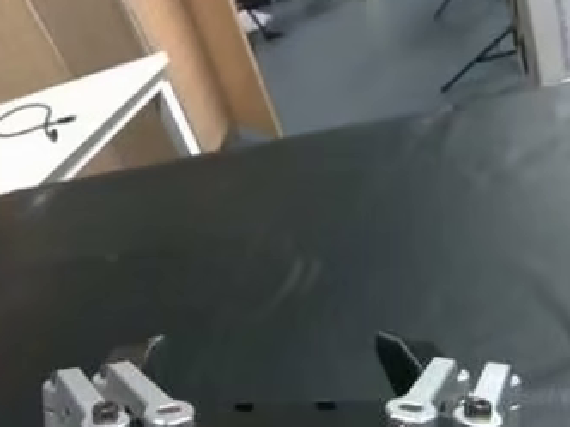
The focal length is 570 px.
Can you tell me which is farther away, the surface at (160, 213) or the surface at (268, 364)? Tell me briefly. The surface at (160, 213) is further away.
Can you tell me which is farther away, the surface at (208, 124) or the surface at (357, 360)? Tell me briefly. The surface at (208, 124) is further away.
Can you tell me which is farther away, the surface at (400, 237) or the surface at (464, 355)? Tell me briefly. The surface at (400, 237) is further away.
